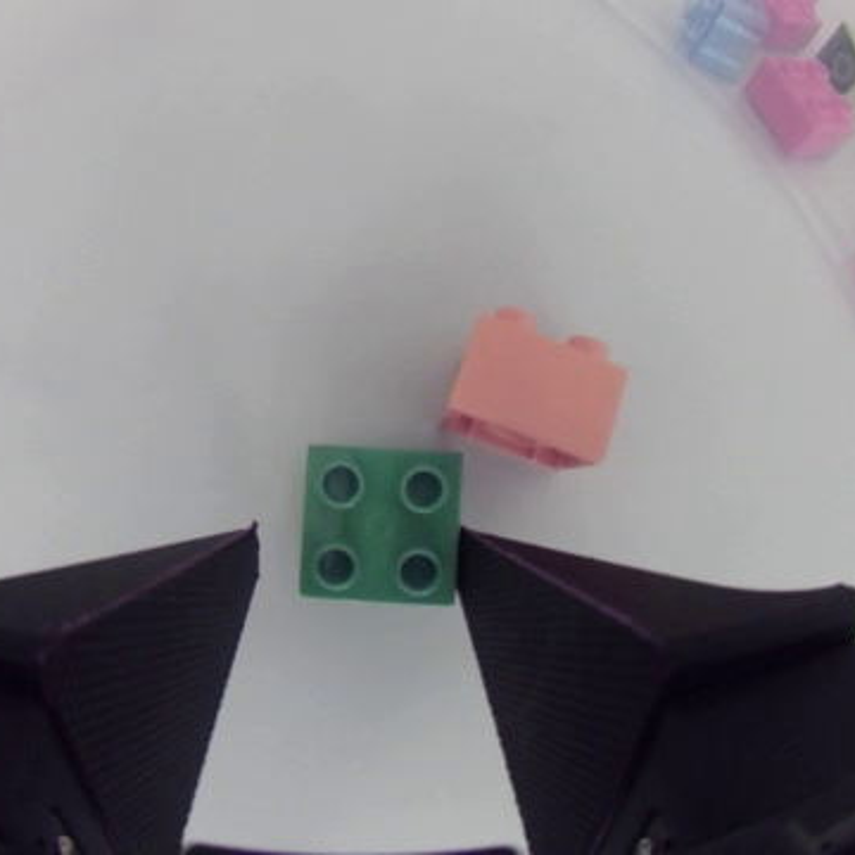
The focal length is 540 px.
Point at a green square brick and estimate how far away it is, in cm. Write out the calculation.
Pixel: (381, 495)
Edge pixels: (305, 521), (459, 529)
Size in pixels = sqrt((459 - 305)**2 + (529 - 521)**2) = 154 px
Real size ~ 3.0 cm
Distance from the camera = focal length * real size / size in pixels = 540 * 3.0 / 154 = 10.5 cm
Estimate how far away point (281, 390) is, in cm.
13.0
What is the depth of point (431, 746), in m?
0.11
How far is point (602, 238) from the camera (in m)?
0.13
